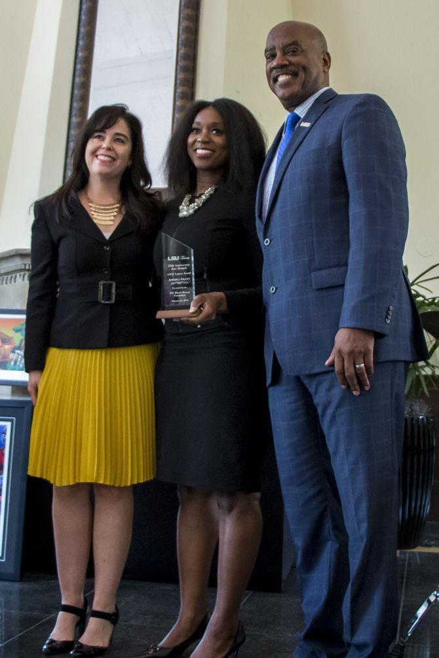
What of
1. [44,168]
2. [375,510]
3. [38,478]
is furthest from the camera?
[44,168]

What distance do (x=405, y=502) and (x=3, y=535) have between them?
4.77 ft

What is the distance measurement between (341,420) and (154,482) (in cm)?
123

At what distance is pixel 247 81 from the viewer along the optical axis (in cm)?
371

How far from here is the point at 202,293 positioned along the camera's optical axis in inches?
67.2

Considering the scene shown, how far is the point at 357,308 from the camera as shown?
1.34 meters

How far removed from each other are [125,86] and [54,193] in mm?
1973

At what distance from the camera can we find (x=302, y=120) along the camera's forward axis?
1561 mm

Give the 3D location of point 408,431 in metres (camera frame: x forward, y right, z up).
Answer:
(2.74, 0.71, -0.39)

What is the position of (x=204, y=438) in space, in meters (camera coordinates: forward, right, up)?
(1.72, -0.03, -0.26)

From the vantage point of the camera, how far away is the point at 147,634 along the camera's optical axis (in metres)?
1.93

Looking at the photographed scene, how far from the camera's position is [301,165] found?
4.91ft

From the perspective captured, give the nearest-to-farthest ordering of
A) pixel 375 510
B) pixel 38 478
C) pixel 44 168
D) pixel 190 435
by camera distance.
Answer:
pixel 375 510 → pixel 190 435 → pixel 38 478 → pixel 44 168

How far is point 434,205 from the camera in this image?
3.99 meters

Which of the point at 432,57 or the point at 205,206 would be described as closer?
the point at 205,206

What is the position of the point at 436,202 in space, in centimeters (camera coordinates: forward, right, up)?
(399, 119, 70)

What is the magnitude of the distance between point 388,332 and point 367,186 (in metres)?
0.28

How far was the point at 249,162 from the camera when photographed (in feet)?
6.01

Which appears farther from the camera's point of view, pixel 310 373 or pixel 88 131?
pixel 88 131

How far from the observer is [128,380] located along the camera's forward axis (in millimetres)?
1855

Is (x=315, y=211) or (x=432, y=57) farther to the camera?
(x=432, y=57)

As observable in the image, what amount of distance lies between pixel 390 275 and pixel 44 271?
96 cm

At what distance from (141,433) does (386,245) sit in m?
0.83
